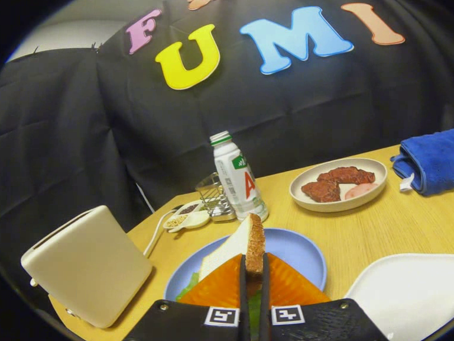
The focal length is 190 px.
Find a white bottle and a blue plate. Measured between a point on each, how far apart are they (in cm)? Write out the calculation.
White bottle: pixel (232, 167), depth: about 33.5 cm
Blue plate: pixel (287, 243), depth: about 25.3 cm
Difference across the image: about 15.1 cm
Depth difference = 33.5 - 25.3 = 8.2 cm
Distance = sqrt(difference across the image^2 + depth difference^2) = sqrt(15.1^2 + 8.2^2) = 17.2 cm
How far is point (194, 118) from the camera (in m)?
0.720
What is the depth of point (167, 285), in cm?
20.2
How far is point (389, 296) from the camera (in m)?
0.117
